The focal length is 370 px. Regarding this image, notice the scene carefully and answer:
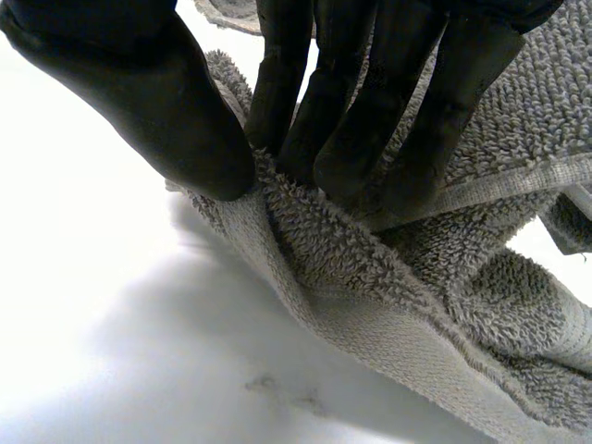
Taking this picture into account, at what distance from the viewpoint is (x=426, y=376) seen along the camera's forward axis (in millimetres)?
114

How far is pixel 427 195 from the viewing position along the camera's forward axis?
107 millimetres

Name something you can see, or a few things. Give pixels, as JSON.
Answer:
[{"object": "flat hemmed band", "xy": [527, 180]}]

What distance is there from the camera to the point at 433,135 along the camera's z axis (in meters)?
0.106
